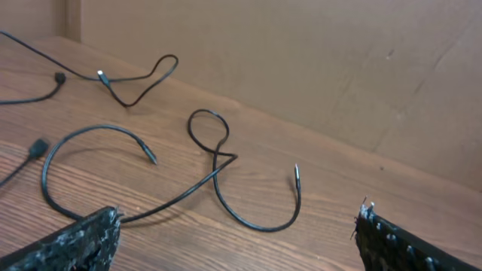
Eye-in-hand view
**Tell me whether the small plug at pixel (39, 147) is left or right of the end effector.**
left

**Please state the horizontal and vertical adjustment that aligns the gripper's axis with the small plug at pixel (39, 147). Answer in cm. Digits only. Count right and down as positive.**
(-25.1, 7.4)

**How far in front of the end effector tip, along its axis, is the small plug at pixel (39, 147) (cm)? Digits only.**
19.3

